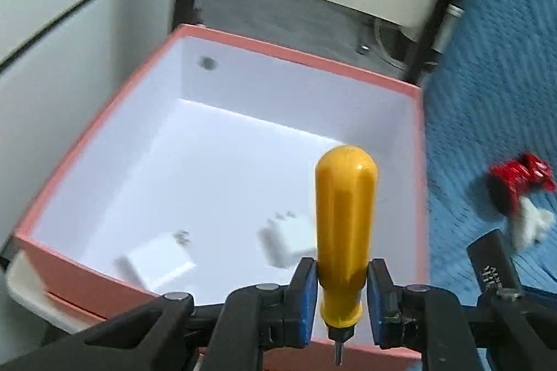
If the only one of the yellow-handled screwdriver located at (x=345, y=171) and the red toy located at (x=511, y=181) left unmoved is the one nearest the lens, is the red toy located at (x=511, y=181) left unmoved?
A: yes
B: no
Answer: B: no
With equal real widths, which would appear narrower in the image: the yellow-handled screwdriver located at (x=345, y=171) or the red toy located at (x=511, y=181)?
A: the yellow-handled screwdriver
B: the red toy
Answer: B: the red toy
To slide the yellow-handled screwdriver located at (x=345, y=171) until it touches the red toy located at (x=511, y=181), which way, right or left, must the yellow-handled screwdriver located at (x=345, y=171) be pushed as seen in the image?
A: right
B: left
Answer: A: right
